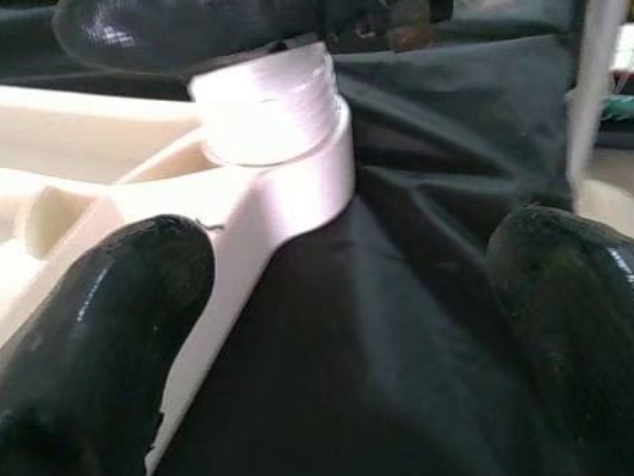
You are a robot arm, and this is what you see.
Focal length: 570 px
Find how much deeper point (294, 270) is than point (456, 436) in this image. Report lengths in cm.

5.1 cm

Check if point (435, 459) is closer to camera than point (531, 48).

yes

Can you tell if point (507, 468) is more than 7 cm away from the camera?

yes

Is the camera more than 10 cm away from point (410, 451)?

yes

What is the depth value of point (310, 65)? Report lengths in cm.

18.0 cm

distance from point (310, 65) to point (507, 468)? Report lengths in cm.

13.0 cm

